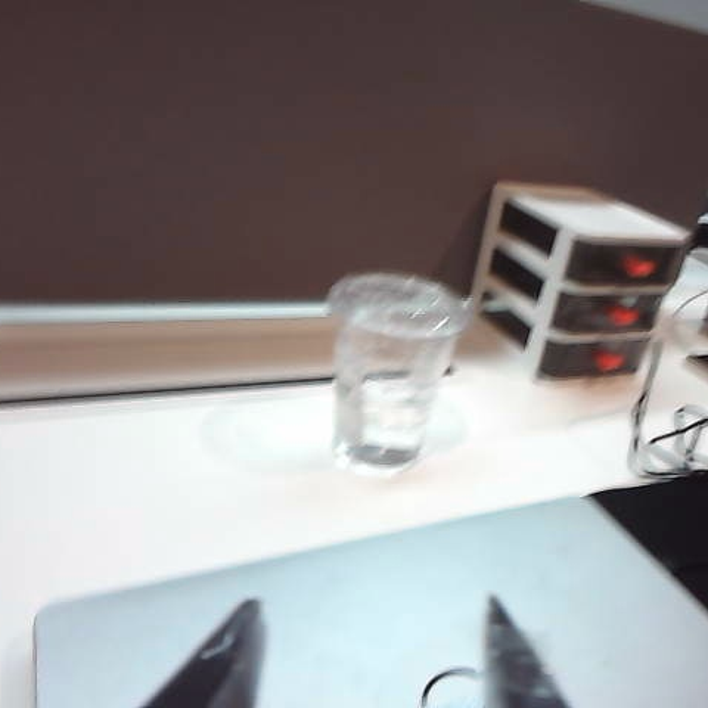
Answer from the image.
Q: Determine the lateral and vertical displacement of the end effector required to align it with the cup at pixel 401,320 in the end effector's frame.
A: You'd move 17 mm to the left and 104 mm down.
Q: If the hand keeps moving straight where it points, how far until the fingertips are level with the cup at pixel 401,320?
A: I'd say 311 mm.
